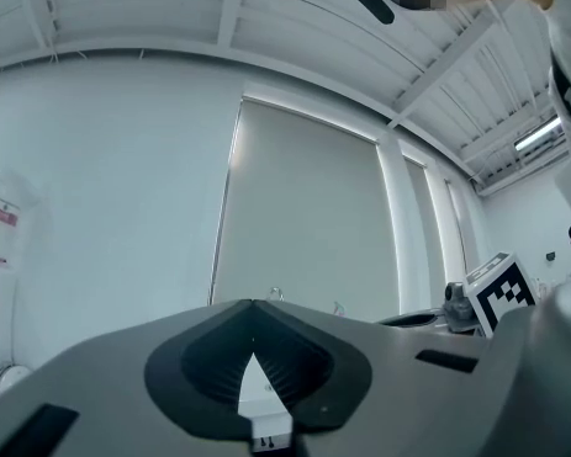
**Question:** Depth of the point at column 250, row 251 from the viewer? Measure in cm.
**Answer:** 106.8

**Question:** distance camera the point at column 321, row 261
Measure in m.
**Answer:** 1.239

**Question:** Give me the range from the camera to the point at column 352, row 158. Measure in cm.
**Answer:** 166.9

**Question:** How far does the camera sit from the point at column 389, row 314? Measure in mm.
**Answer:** 1375

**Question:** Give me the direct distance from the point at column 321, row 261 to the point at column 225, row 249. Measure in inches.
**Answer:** 24.7

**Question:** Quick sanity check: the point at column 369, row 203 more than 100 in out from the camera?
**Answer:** No

